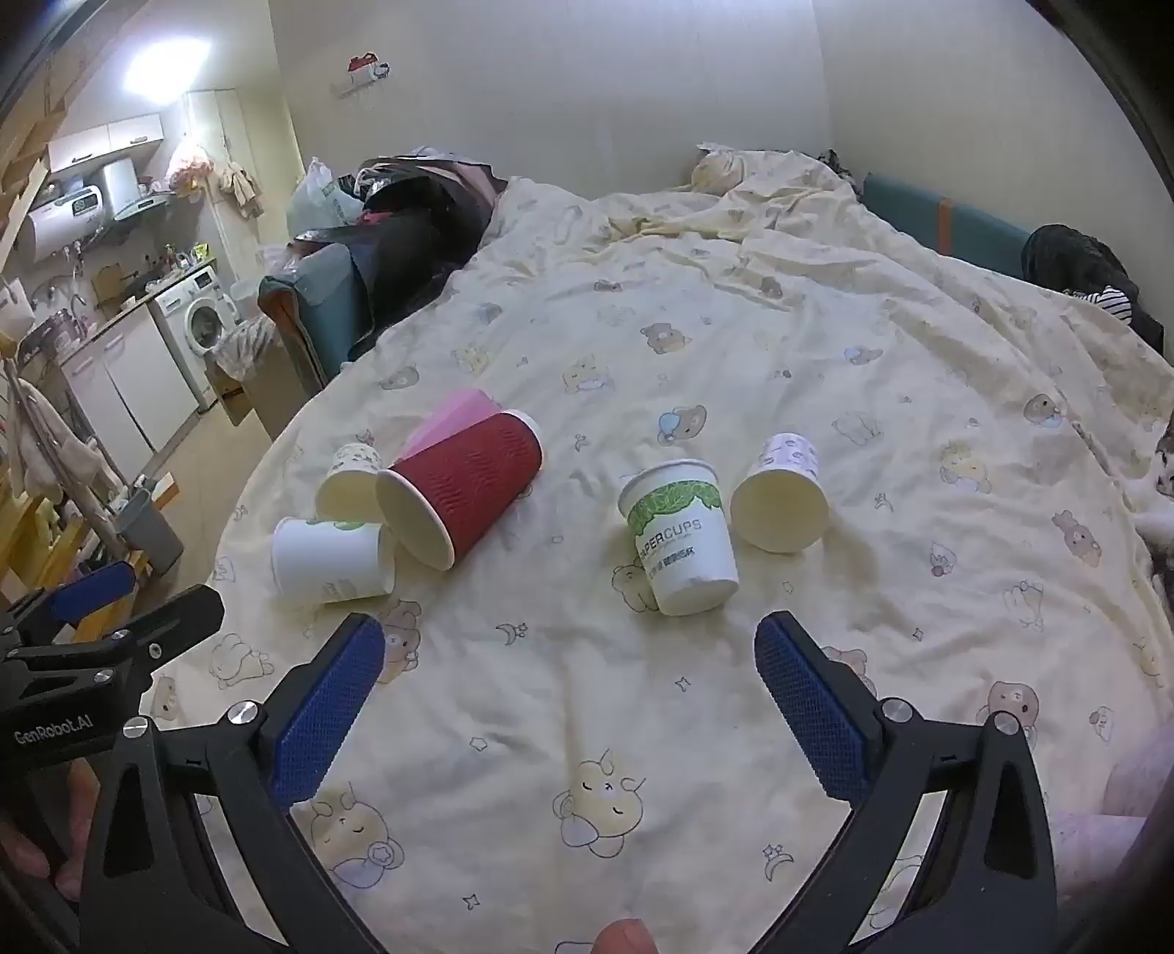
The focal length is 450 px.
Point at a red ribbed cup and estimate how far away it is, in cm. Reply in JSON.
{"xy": [442, 494], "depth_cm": 29.6}
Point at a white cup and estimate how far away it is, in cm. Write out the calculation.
Position in the image: (670, 505)
Endpoints: (658, 465), (706, 609)
Size in pixels = sqrt((706 - 658)^2 + (609 - 465)^2) = 152 px
Actual size: about 9.7 cm
Distance = focal length * actual size / size in pixels = 450 * 9.7 / 152 = 28.7 cm
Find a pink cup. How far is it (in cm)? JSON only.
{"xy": [467, 405], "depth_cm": 39.5}
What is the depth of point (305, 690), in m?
0.071
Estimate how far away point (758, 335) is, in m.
0.509
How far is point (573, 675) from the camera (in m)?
0.257
